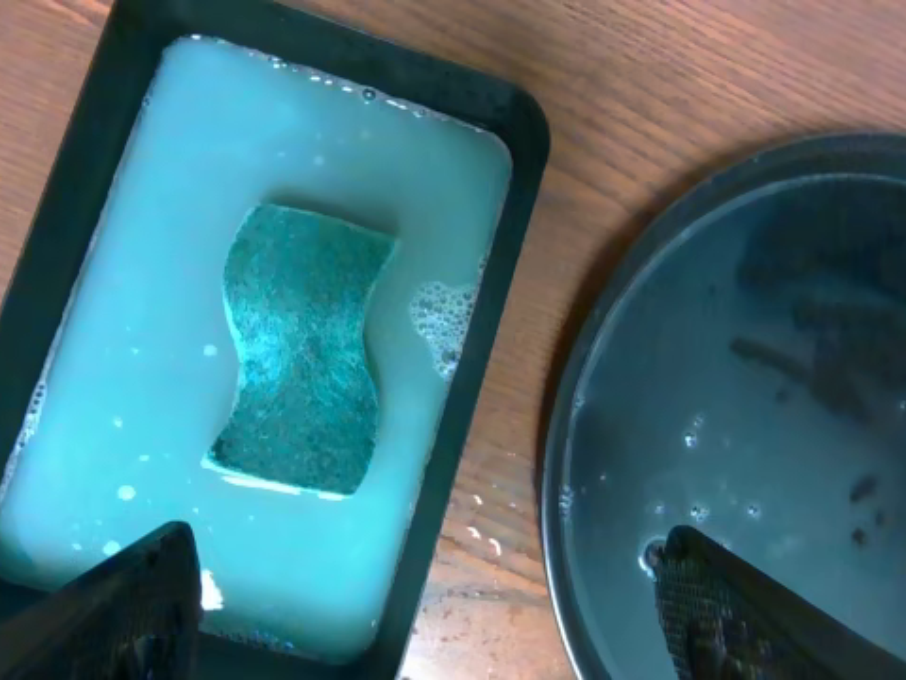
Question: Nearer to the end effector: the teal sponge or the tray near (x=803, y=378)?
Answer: the teal sponge

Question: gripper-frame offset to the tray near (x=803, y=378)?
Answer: right by 19.1 cm, then down by 8.2 cm, then forward by 20.2 cm

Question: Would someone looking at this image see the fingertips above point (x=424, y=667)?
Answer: yes

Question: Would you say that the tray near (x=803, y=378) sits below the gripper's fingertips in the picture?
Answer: no

